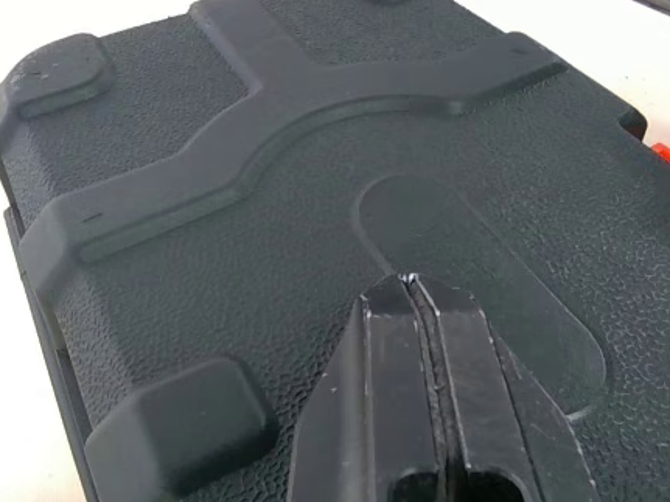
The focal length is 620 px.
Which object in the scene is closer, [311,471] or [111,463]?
[311,471]

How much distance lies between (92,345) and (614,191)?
0.114 m

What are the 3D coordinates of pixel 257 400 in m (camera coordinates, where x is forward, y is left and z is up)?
(0.103, 0.013, -0.025)

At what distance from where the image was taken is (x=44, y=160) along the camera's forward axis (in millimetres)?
148

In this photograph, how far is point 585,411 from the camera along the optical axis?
9.9 cm

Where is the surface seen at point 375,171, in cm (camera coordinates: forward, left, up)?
(14.1, -0.9, 1.8)

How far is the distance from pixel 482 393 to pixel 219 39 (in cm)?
14.2

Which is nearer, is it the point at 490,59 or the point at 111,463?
the point at 111,463

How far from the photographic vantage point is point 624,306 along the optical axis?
113mm

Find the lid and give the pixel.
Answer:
[373,202]

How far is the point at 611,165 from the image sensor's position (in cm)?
14.2

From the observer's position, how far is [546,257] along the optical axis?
4.72 inches

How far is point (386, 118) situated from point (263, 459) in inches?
3.50

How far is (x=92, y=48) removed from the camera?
17.4cm

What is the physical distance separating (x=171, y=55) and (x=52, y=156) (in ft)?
0.155

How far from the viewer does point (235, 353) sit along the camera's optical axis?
0.111 m

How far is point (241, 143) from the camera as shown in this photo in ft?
0.472

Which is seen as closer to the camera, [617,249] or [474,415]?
[474,415]
